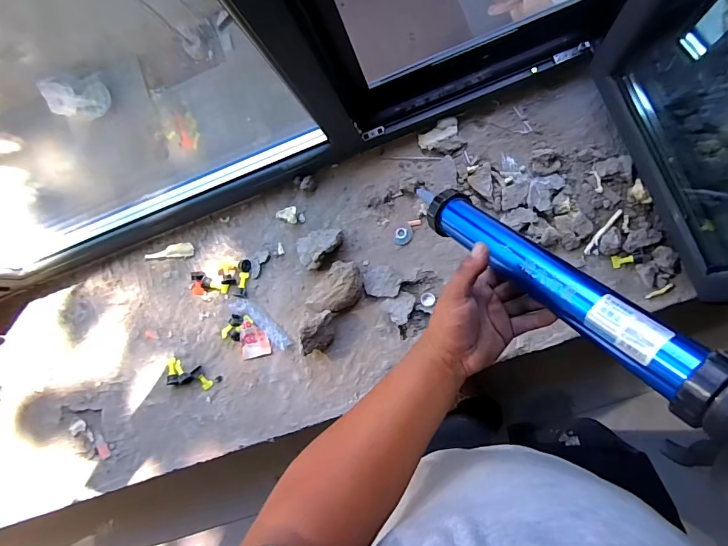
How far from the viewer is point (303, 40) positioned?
1.955 feet

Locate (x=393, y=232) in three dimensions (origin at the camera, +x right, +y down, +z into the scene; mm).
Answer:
(73, -96, 994)

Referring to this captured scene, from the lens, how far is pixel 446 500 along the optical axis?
1.266 feet

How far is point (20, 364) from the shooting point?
123.2cm

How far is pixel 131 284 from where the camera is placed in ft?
3.770

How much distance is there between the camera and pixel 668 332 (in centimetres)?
32.8

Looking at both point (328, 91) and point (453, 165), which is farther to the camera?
point (453, 165)

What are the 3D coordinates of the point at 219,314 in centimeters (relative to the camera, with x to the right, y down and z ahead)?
(-35.8, 10.4, 108.3)

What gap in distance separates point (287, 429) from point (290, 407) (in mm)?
53

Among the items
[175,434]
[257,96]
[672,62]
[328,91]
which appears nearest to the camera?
[328,91]

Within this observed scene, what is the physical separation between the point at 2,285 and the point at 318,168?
85.3cm

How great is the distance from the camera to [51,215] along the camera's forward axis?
1.310 m

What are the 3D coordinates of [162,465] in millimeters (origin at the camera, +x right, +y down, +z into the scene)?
(-509, 491, 1116)

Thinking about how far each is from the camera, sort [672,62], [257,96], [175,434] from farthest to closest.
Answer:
[257,96] > [175,434] > [672,62]

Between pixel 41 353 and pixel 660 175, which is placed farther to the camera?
pixel 41 353

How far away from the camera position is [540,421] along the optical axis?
4.204 ft

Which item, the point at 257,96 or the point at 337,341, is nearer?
the point at 337,341

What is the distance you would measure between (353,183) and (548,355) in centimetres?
83.4

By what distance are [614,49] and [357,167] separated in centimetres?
57.2

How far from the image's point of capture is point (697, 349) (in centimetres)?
31.6

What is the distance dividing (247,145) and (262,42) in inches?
20.86

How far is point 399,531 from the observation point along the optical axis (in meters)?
0.394

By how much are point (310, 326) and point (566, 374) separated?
0.865 meters
